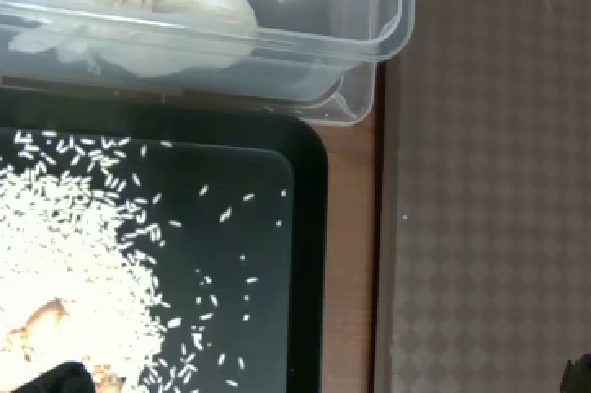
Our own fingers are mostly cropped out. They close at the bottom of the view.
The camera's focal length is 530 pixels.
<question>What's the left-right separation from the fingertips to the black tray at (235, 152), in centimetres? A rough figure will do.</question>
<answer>5 cm left</answer>
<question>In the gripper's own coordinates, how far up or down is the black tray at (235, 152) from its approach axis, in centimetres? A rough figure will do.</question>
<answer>4 cm down</answer>
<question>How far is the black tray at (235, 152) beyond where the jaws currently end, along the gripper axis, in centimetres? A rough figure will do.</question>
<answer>approximately 21 cm</answer>
